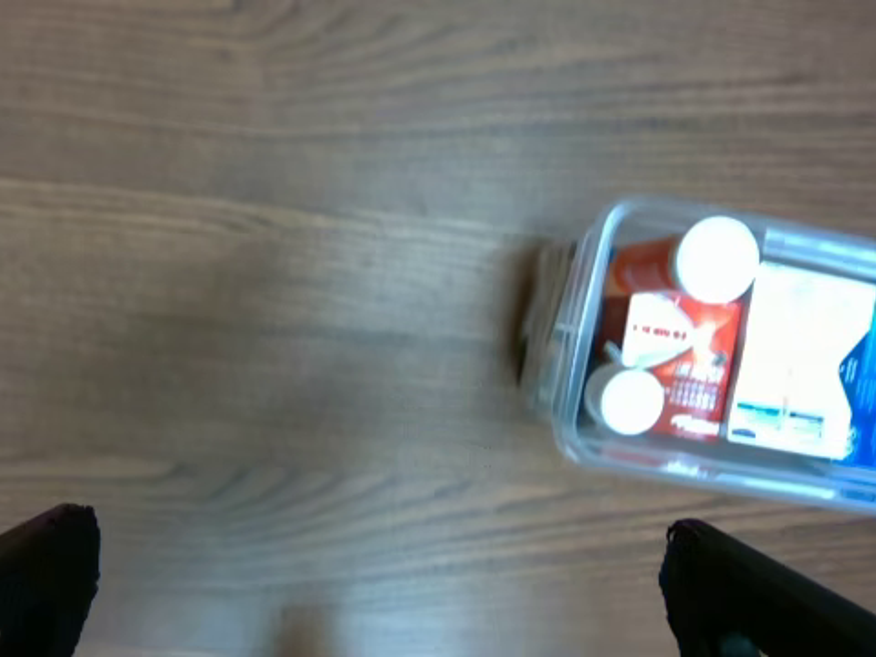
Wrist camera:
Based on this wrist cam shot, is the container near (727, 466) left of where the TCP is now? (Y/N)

N

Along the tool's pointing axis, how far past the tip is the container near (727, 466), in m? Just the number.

0.181

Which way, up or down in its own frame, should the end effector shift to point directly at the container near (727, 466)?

down

